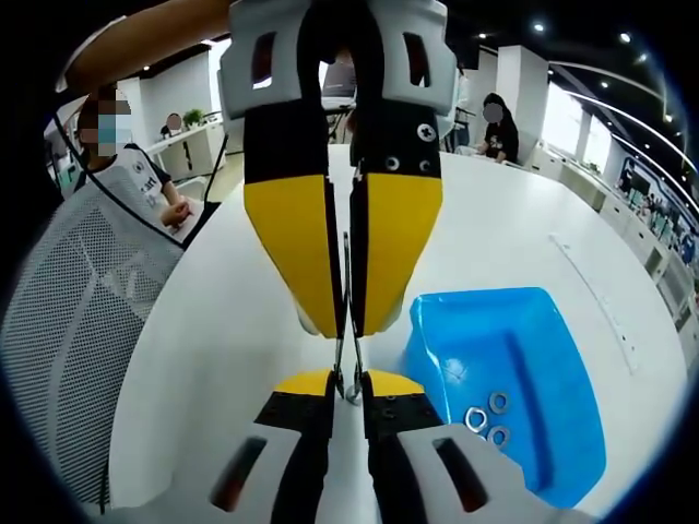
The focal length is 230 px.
Prompt: Could you tell me how far apart the point at (346, 342) and the point at (442, 228) really are?
(A) 1603 mm (B) 804 mm (C) 202 mm (D) 403 mm
Response: C

Prompt: Say the depth of the point at (442, 228).
(A) 105 mm (B) 286 mm (C) 174 mm (D) 471 mm
Response: B

Prompt: From the camera, how far is the point at (211, 224)?
(A) 201 mm (B) 97 mm (C) 140 mm (D) 289 mm
Response: D

Prompt: quick q: the point at (357, 321) farther from cam than the point at (333, 361)?
(A) Yes (B) No
Response: B

Prompt: Would the point at (333, 301) be farther from the viewpoint than the point at (346, 342)?
(A) Yes (B) No
Response: B

Prompt: Under 40 mm from the camera, the point at (298, 193)?
(A) No (B) Yes
Response: A

Prompt: The point at (298, 193) from the point at (333, 361), distance?
(A) 132 mm (B) 242 mm
Response: A

